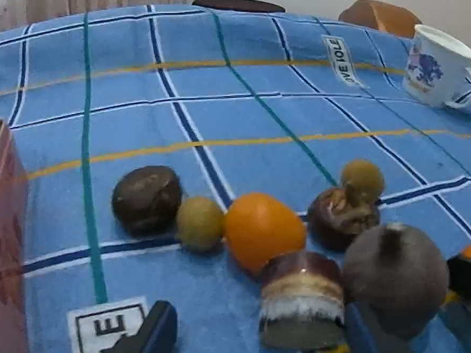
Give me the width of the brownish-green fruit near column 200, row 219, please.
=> 2.2 cm
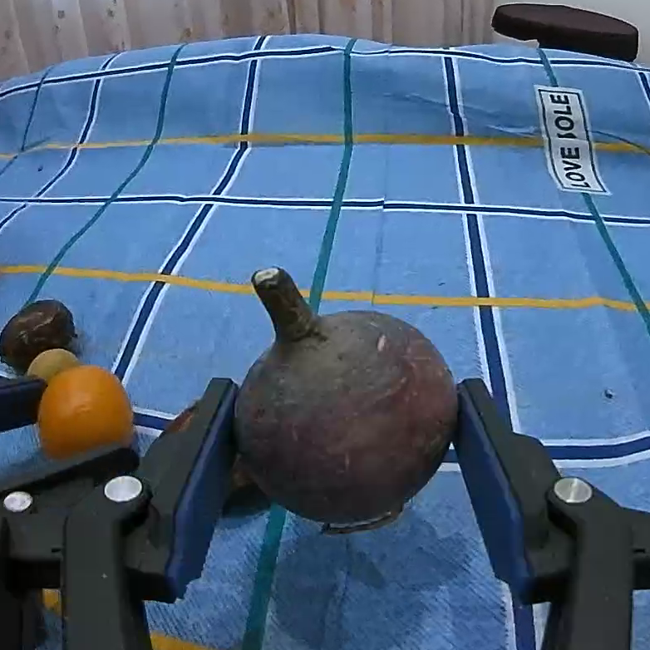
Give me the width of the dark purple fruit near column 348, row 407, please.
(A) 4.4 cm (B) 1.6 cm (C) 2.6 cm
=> A
